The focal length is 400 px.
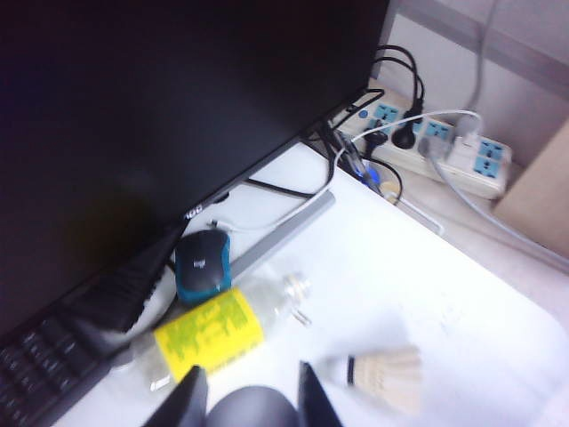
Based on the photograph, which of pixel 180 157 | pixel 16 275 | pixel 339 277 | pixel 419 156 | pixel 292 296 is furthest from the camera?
pixel 419 156

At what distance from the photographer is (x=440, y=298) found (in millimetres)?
449

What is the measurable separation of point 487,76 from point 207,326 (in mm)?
540

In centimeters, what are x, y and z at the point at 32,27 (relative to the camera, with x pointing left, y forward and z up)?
(11.8, 18.3, 8.5)

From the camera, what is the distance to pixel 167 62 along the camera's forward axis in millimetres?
250

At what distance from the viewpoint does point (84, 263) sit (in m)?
0.314

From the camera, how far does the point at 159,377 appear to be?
34.1 cm

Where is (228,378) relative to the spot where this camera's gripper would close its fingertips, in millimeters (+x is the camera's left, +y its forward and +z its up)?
(51, 292, -119)

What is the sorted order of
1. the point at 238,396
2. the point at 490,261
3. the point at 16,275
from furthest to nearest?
the point at 490,261, the point at 16,275, the point at 238,396

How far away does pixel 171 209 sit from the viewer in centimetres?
35.2

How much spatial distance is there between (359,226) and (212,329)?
8.84 inches

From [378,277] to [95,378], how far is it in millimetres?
298

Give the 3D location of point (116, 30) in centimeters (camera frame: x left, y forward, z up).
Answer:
(9.2, 21.3, 9.7)

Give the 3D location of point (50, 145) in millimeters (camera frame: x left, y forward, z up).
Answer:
(136, 228, 39)

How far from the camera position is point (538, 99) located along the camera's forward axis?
57.8cm

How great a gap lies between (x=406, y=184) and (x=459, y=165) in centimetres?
7.8

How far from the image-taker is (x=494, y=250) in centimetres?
56.0

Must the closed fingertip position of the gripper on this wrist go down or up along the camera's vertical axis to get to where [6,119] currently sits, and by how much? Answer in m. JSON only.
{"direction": "up", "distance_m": 0.085}

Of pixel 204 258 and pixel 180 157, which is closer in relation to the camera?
pixel 180 157

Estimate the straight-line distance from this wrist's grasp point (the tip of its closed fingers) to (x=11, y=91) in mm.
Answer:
187

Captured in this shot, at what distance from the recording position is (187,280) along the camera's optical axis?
39.6cm

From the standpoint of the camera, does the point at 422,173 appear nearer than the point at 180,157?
No

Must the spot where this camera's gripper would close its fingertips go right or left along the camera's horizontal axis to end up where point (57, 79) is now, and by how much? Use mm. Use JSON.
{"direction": "left", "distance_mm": 111}

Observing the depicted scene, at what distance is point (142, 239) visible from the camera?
34.9cm

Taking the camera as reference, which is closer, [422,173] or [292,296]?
[292,296]

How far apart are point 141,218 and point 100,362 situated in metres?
0.142

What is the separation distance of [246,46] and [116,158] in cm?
12.1
